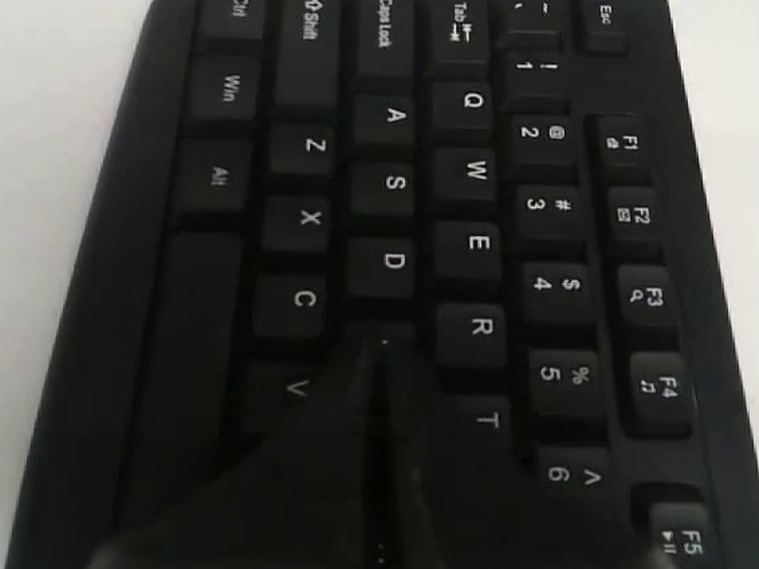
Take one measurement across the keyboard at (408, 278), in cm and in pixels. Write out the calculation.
Real size ≈ 14.2 cm
Endpoints: (73, 278), (719, 278)
Size in pixels = 719 − 73 = 646 px
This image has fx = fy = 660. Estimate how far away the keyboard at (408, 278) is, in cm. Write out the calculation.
Distance = focal length × real size ÷ size in pixels = 660 × 14.2 ÷ 646 = 14.5 cm
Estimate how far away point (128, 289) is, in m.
0.14
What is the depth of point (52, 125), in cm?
16.9
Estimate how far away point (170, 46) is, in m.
0.17
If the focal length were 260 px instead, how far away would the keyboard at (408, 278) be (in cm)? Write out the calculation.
Distance = focal length × real size ÷ size in pixels = 260 × 14.2 ÷ 646 = 5.7 cm
